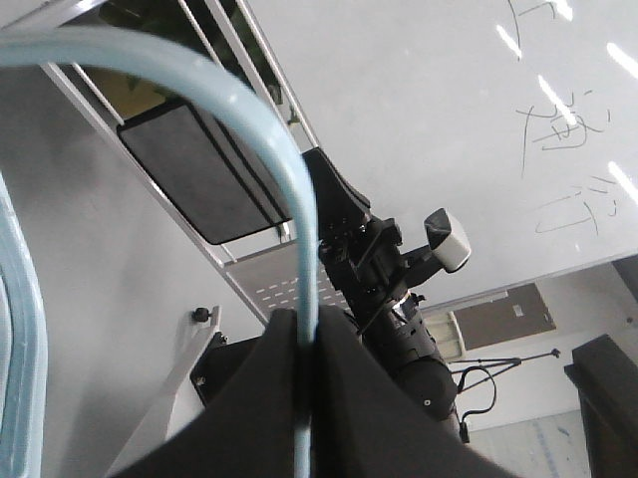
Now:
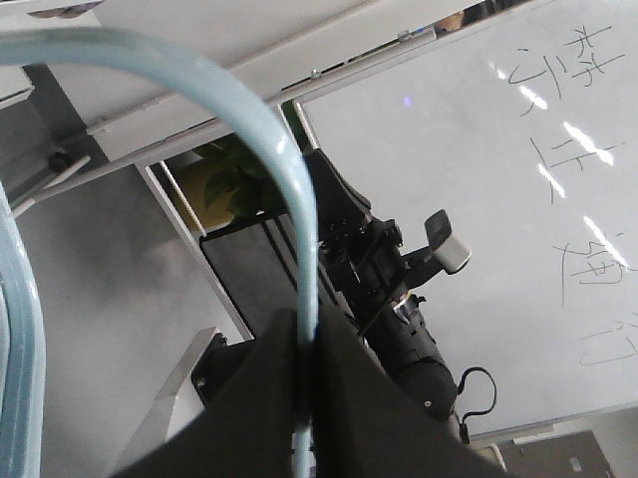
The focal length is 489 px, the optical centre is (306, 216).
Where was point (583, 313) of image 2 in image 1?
[542, 180]
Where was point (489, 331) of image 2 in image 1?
[446, 206]
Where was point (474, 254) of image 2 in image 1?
[430, 126]
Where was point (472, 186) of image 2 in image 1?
[429, 45]
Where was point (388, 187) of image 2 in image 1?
[333, 52]
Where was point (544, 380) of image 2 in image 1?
[499, 250]
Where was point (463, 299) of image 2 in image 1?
[418, 175]
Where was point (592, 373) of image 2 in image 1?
[547, 240]
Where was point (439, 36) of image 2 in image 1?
out of view
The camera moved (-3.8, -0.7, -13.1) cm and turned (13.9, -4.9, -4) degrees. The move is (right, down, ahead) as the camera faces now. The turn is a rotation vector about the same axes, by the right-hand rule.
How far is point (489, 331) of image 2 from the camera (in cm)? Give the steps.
Match in image 1: (446, 206)
Lens distortion: small
Corrected for the turn = (446, 206) rotated by (-13.9, 4.9, 4) degrees = (493, 340)
Disparity in y = 340 − 331 = 9 px, too small to triangulate
Depth by eye ≈ 126.7 cm
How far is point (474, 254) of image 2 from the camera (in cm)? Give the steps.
Match in image 1: (430, 126)
Lens distortion: small
Corrected for the turn = (430, 126) rotated by (-13.9, 4.9, 4) degrees = (476, 255)
Disparity in x = 476 − 474 = 2 px, too small to triangulate
Depth by eye ≈ 116.8 cm
